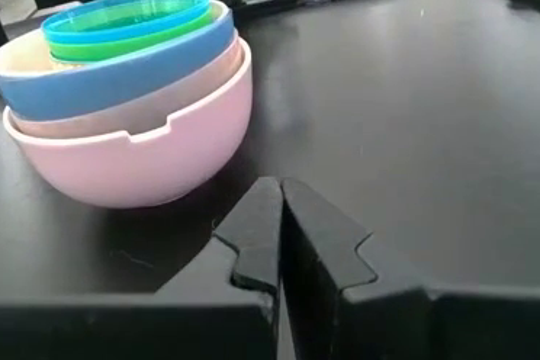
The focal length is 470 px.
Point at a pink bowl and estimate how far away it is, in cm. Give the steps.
Pixel: (118, 172)
Edge pixels: (37, 170), (250, 107)
Apparent size = sqrt((250 - 37)^2 + (170 - 107)^2) = 222 px
True size ≈ 15.2 cm
Depth = focal length * true size / apparent size = 470 * 15.2 / 222 = 32.2 cm
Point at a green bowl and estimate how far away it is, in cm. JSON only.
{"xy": [105, 48], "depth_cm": 30.0}
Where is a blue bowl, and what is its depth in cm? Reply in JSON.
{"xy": [47, 95], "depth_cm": 27.1}
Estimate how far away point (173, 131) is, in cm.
29.2
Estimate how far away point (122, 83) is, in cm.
27.3
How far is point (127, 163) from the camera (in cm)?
29.4
